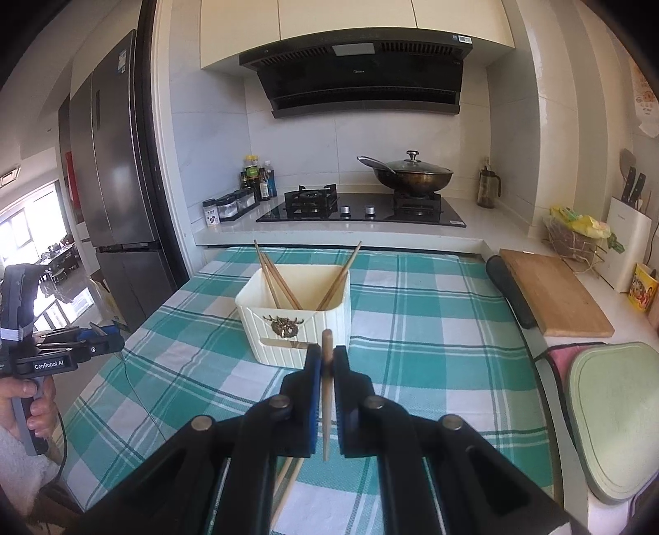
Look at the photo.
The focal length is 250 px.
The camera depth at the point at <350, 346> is 43.3 centimeters.
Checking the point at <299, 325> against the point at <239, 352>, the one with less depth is the point at <299, 325>.
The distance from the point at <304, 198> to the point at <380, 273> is 52.2 centimeters.
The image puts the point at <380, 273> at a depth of 63.4 centimeters.
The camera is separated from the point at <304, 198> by 97.9 centimeters.
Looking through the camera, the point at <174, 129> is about 67.7 centimeters away.
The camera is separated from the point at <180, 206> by 80.3 centimeters.
